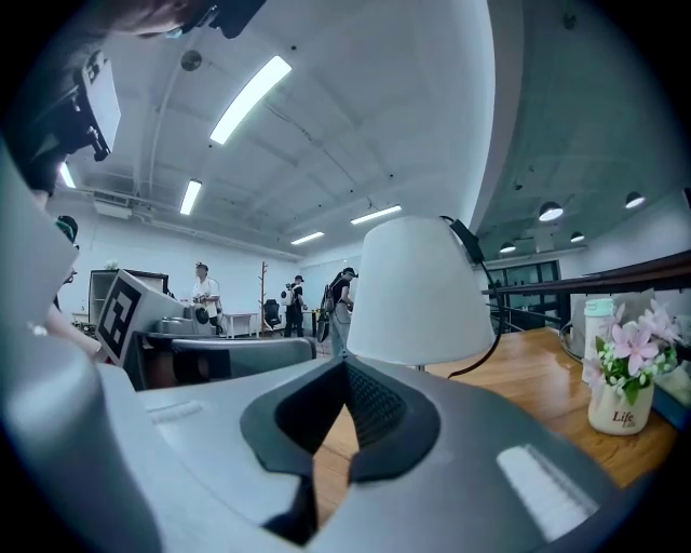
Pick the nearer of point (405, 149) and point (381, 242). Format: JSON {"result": "point (381, 242)"}
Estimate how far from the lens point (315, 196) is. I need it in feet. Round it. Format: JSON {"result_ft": 12}
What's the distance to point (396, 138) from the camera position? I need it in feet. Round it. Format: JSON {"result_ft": 7}
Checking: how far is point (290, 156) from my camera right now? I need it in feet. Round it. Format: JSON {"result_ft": 8}
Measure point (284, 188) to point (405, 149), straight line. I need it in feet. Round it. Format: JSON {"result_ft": 9}
